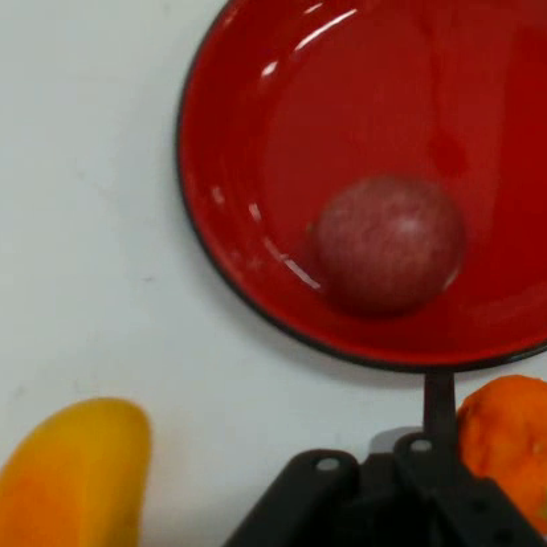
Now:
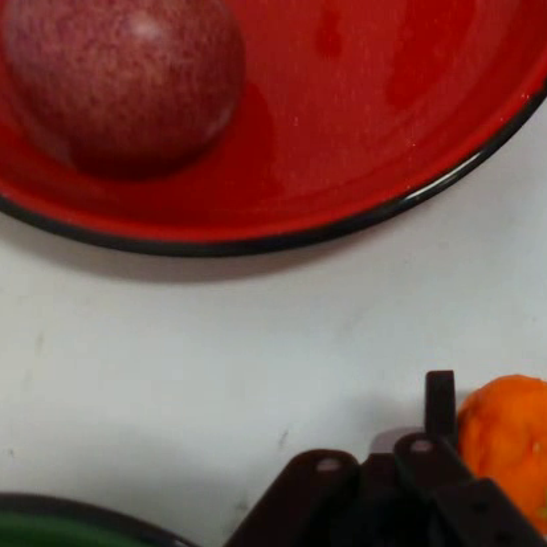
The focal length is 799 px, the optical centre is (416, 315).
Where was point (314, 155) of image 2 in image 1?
[512, 289]
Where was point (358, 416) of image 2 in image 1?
out of view
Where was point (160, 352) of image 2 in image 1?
hidden
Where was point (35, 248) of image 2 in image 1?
[332, 370]
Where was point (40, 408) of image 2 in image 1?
hidden
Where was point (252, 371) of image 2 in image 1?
hidden
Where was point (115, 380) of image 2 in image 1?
hidden
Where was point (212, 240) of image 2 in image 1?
[466, 360]
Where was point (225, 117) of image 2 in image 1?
[456, 272]
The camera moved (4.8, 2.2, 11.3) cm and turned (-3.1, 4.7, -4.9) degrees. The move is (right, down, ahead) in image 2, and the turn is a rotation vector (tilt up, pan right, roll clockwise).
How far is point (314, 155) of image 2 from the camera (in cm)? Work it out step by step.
Match in image 1: (512, 289)
Lens distortion: small
With the camera's turn undone = (512, 289) rotated by (3.1, -4.7, 4.9) degrees = (450, 251)
Parallax in x = 450 - 314 = 136 px
Pixels from centre = 450 - 416 = 34 px
Depth = (focal length * move right - pixels from centre * move ahead) / parallax = (799 * 4.8 - 34 * 11.3) / 136 = (3835.2 - 384.2) / 136 = 3451 / 136 = 25.4 cm
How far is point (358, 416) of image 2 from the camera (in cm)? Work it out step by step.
Match in image 1: out of view, so can't triangulate
Estimated depth ≈ 23.8 cm
